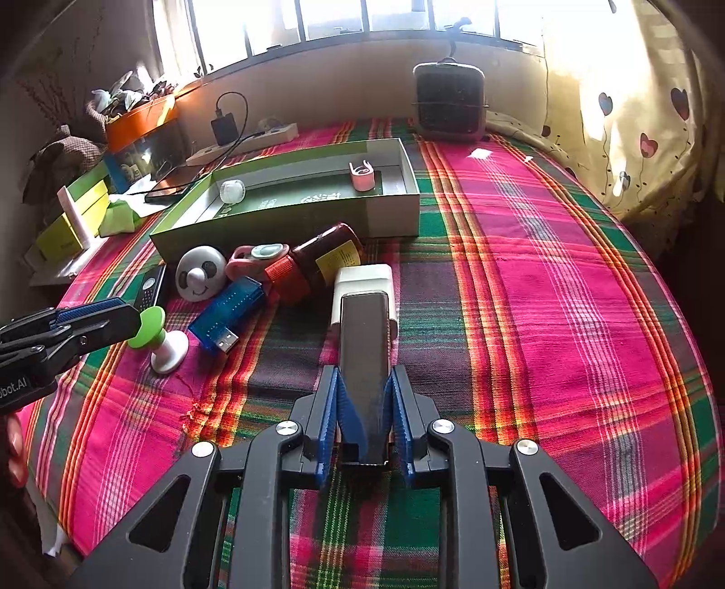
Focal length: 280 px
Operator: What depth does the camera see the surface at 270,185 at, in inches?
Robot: 12.0 in, roughly.
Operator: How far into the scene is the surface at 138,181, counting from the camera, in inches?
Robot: About 13.5 in.
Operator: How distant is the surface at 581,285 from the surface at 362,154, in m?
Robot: They're about 0.260 m apart.
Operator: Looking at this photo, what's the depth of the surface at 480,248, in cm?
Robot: Around 18.8 cm.
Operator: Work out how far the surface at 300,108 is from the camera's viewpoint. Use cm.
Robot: Depth: 51.7 cm.
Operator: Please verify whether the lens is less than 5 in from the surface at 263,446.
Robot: yes
